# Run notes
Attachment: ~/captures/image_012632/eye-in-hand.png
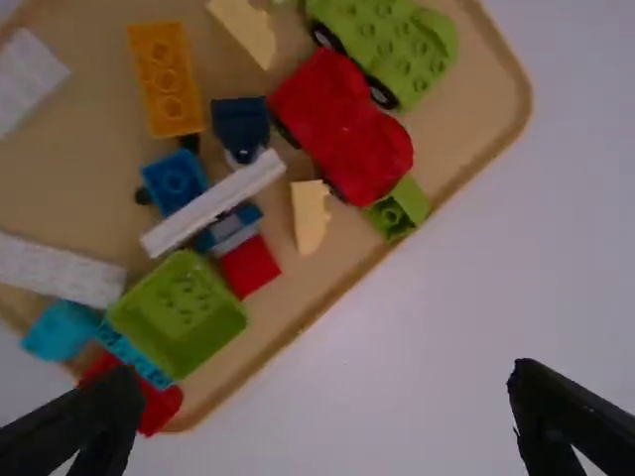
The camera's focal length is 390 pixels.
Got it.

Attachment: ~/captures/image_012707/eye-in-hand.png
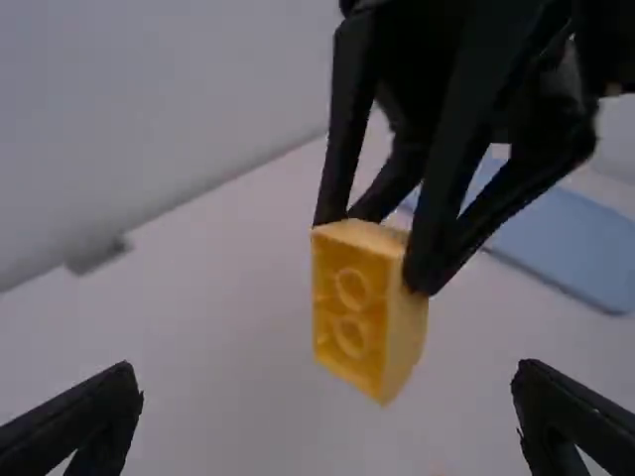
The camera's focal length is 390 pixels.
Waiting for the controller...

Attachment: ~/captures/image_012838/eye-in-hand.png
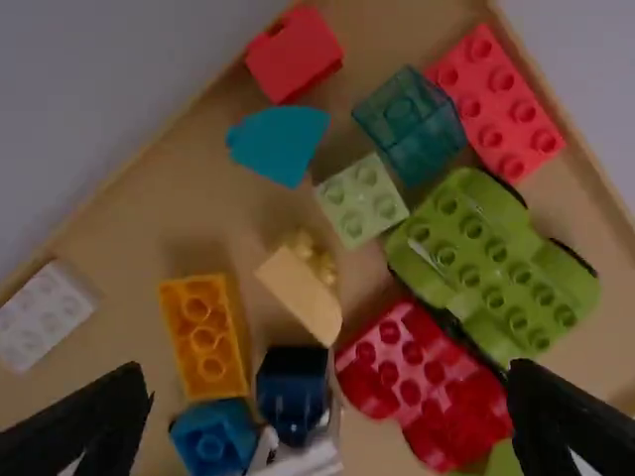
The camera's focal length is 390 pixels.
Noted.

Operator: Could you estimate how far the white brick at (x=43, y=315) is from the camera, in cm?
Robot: about 20.3 centimeters
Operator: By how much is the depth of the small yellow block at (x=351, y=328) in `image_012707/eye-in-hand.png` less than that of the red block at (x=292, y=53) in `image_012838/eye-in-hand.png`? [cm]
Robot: 3.5 centimeters
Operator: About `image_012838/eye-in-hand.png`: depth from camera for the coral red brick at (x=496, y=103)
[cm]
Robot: about 16.4 centimeters
